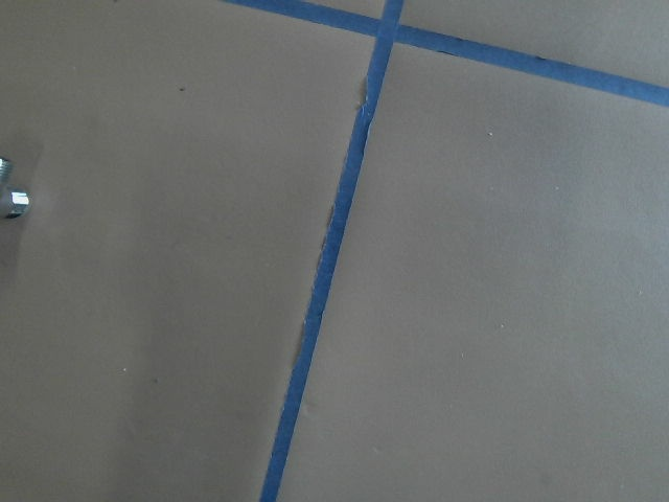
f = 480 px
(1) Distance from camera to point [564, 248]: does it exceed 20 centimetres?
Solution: yes
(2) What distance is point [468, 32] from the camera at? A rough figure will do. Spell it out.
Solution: twenty-eight centimetres
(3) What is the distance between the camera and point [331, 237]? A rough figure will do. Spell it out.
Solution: twenty-nine centimetres
